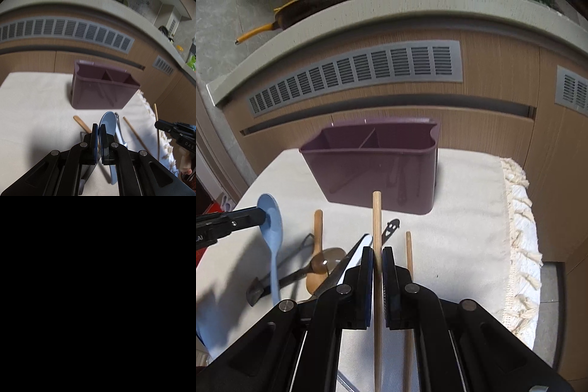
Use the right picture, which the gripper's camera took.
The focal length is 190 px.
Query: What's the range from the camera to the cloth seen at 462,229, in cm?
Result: 22.5 centimetres
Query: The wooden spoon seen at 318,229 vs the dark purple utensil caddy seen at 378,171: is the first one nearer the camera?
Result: no
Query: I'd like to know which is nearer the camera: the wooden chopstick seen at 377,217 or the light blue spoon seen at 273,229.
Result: the wooden chopstick
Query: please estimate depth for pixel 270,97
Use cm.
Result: 37.1 centimetres
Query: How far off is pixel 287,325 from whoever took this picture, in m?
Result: 0.048 metres
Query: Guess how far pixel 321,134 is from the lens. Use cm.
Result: 27.1 centimetres
